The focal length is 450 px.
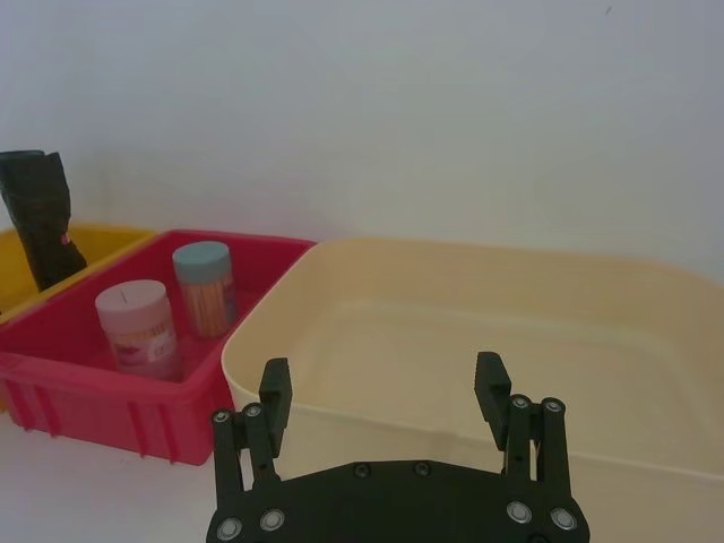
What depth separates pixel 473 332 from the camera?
42.5cm

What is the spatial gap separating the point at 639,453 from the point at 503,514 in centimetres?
26.8

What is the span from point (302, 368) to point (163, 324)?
116mm

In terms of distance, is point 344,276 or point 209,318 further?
point 344,276

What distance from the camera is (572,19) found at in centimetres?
32.9

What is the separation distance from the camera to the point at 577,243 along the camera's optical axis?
0.41 meters

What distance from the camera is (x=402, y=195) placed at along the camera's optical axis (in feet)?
1.44

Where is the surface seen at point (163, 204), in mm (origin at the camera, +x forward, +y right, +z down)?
(516, -234, -79)

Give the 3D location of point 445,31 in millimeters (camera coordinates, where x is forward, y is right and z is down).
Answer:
(358, 66, -195)

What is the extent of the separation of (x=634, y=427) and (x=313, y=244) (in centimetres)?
32.0

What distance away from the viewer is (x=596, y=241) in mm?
403

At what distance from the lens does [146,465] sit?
0.29 m

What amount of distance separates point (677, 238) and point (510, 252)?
0.455 feet

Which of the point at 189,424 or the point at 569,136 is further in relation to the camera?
the point at 569,136

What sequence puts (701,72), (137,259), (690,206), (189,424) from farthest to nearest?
(137,259), (690,206), (701,72), (189,424)

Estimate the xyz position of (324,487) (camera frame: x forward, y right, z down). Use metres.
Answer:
(0.107, -0.010, 0.052)

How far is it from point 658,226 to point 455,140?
0.19m

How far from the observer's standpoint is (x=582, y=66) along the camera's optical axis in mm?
342

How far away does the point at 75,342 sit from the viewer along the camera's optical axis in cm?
36.7

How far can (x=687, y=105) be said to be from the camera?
1.098 feet

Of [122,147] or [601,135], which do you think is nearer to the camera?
[601,135]

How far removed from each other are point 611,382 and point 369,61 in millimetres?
340

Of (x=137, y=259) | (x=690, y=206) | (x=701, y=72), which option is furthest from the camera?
(x=137, y=259)
